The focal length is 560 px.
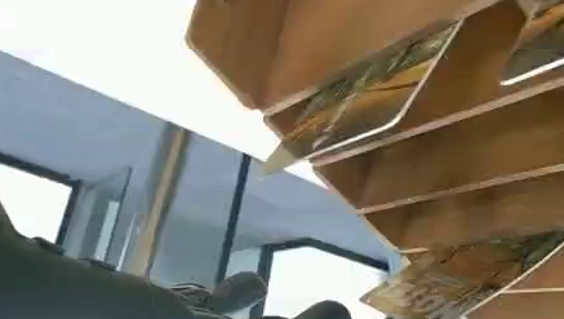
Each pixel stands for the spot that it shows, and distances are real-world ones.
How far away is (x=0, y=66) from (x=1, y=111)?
431mm

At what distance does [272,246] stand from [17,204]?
1567 millimetres

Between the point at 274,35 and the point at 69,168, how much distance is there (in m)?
2.985

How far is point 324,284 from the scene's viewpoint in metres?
3.494

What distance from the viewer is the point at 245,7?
0.667 ft

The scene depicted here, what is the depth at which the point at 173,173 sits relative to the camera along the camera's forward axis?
3.428 feet

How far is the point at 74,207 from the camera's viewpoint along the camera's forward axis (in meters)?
3.175

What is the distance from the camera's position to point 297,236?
351.0 centimetres

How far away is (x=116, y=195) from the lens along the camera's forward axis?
3094 mm

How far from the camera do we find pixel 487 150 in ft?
0.554

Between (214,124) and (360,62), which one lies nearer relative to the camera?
(360,62)

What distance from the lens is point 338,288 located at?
355.3 cm

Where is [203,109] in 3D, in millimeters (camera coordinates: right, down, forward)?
(-52, -34, 384)

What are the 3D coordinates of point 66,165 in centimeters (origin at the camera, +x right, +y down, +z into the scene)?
(-109.1, 3.6, 296.7)

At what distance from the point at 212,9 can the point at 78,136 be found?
2.517 metres

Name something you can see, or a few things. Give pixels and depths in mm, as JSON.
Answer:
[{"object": "rack", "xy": [563, 140], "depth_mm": 147}]
